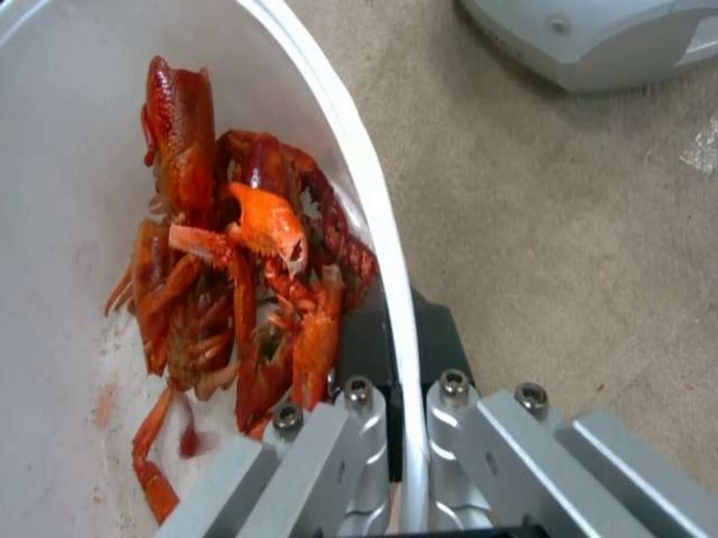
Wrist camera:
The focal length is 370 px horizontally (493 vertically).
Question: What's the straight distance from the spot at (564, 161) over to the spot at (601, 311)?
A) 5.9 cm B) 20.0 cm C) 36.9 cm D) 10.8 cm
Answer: B) 20.0 cm

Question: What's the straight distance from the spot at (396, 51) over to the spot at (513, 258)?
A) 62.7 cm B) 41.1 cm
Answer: B) 41.1 cm

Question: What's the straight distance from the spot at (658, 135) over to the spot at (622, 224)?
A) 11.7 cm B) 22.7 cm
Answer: A) 11.7 cm

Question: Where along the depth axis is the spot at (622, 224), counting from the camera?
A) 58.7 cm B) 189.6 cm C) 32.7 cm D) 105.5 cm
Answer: A) 58.7 cm

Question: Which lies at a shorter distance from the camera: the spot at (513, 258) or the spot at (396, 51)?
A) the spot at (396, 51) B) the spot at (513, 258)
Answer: B) the spot at (513, 258)

